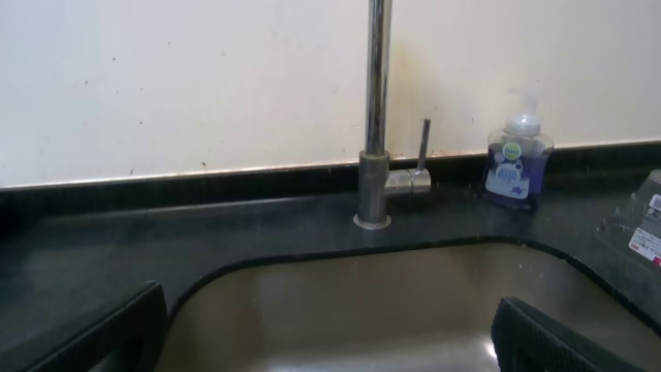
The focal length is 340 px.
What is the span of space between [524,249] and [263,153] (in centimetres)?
32.9

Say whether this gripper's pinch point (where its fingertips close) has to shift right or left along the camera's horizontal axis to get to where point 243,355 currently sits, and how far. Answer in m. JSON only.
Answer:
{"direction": "left", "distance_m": 0.072}

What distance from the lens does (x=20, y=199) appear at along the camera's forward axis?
413 millimetres

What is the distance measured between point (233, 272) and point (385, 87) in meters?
0.232

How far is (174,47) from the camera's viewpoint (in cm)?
40.1

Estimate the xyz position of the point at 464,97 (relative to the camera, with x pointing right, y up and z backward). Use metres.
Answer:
(0.177, 0.122, -0.446)

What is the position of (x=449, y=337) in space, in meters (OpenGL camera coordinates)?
(0.102, -0.127, -0.288)

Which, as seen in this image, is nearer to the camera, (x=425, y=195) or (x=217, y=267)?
(x=217, y=267)

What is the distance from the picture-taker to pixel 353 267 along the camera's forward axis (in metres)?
0.320

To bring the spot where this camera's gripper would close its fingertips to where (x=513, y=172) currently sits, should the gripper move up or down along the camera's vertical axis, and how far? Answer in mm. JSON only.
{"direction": "up", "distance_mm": 49}

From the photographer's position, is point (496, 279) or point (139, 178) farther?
point (139, 178)

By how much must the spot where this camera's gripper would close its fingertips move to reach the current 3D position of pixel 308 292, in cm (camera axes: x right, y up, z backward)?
(-2.1, -6.4, -20.6)

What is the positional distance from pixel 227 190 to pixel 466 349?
0.325 metres

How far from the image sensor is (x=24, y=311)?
0.984 ft

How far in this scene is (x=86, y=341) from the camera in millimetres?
67

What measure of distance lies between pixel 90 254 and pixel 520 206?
484 mm

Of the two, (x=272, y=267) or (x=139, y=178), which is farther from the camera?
(x=139, y=178)

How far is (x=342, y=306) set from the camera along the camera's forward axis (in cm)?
29.9

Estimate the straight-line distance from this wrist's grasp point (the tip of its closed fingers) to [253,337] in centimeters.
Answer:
21.9

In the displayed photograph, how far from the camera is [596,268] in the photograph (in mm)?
300

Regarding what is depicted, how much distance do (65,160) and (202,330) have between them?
0.337 m

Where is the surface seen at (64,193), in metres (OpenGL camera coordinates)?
(-0.337, -0.006, -0.423)

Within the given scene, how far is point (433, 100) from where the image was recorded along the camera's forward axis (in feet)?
1.456

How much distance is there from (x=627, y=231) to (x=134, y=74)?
0.562 m

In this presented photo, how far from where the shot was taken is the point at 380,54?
12.51 inches
